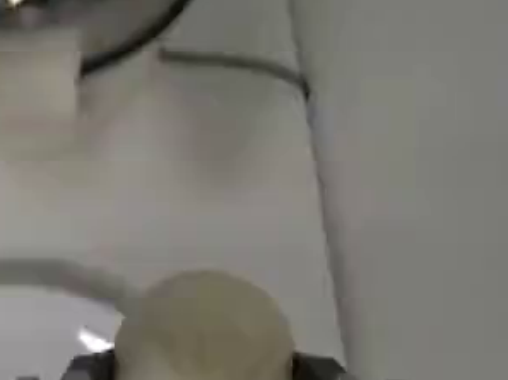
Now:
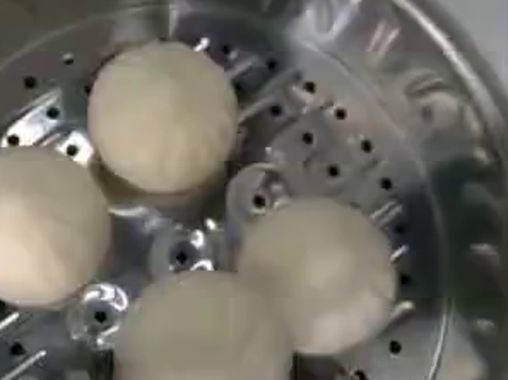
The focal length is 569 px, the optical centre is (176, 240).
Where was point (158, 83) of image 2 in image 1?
out of view
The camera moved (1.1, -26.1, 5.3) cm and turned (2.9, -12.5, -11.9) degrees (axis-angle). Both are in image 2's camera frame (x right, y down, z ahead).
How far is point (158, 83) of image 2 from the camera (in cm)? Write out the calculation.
In image 1: out of view, so can't triangulate
Depth: about 26.9 cm
